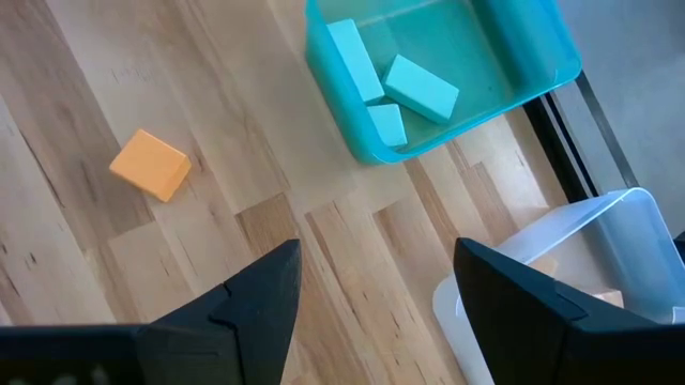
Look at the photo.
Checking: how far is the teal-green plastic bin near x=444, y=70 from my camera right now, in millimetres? Approximately 301 mm.
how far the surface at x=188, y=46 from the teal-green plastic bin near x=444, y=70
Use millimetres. Approximately 204 mm.
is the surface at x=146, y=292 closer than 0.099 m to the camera No.
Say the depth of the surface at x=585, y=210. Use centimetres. Approximately 26.8 cm.
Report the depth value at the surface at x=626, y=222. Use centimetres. Approximately 29.0 cm.
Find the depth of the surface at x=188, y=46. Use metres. Approximately 0.240 m.
